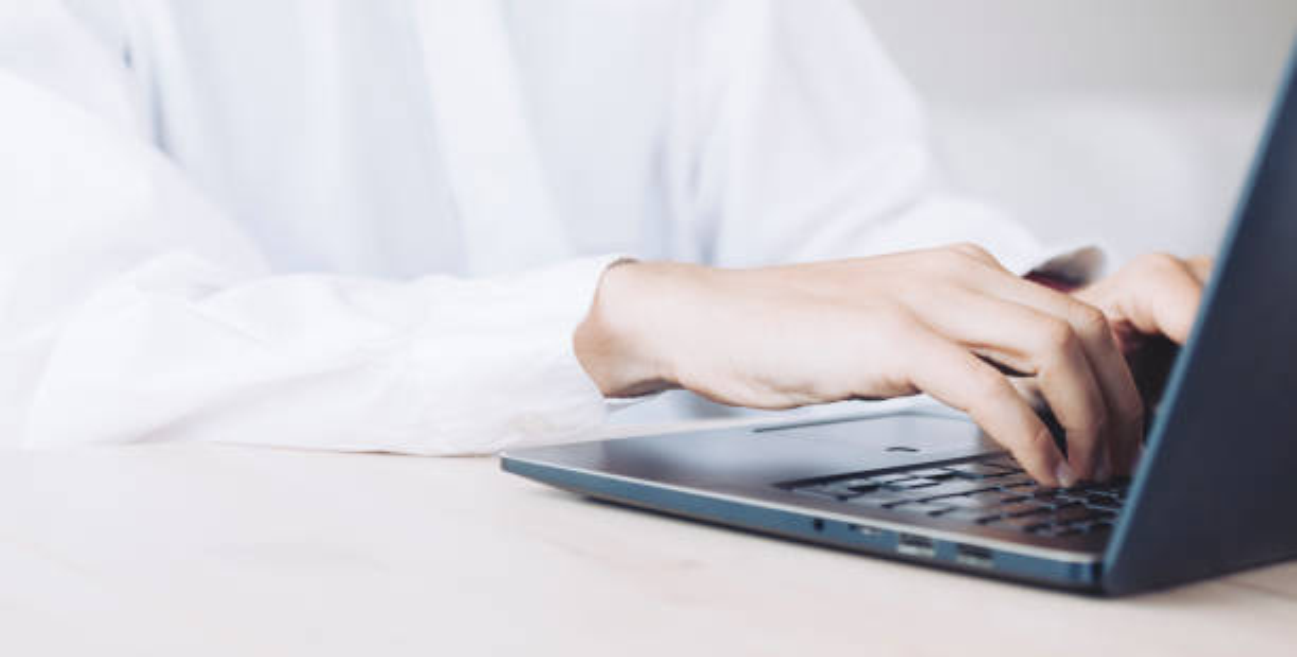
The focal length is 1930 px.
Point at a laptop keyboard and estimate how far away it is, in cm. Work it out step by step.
Position in the image: (980, 499)
Endpoints: (793, 486), (1120, 507)
Size in pixels = √((1120 − 793)² + (507 − 486)²) = 328 px
Real size ≈ 11.5 cm
Distance = focal length × real size ÷ size in pixels = 1930 × 11.5 ÷ 328 = 67.7 cm
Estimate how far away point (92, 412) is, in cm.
91.5
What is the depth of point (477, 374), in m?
0.913
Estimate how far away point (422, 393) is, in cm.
90.3
